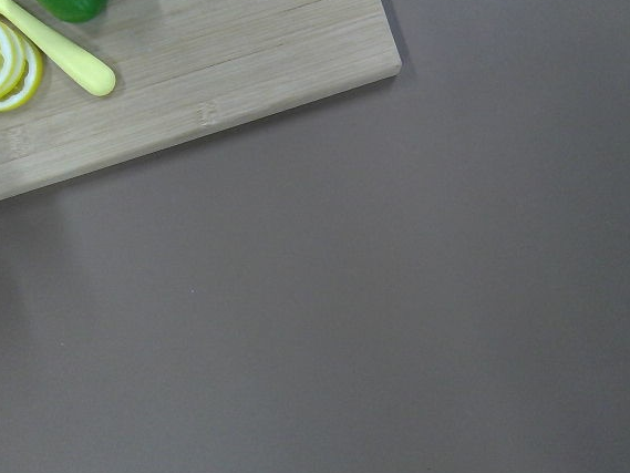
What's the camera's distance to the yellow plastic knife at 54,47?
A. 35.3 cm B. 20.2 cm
A. 35.3 cm
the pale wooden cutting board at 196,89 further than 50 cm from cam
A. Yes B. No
B. No
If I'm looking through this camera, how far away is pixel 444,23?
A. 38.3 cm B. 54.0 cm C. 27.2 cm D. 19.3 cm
A. 38.3 cm
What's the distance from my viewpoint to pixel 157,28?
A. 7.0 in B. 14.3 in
B. 14.3 in
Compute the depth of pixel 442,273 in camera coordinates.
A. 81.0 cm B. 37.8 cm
B. 37.8 cm
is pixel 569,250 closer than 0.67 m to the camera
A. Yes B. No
A. Yes
